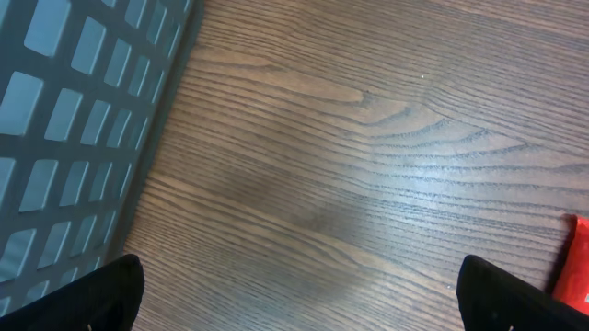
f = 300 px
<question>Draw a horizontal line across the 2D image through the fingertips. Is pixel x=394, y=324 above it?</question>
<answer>no</answer>
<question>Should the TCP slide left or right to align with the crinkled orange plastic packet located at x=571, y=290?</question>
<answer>right</answer>
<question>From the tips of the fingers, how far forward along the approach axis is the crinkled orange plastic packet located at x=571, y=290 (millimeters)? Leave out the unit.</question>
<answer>81</answer>
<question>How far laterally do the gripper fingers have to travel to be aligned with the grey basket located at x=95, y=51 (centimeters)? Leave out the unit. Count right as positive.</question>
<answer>-10.2</answer>
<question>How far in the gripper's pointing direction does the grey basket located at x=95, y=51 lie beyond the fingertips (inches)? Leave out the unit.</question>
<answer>3.6</answer>
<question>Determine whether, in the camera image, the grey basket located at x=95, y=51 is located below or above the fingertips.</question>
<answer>above</answer>
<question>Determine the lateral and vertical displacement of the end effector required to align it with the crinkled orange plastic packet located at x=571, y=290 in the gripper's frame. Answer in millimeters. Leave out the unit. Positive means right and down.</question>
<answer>197, 100</answer>
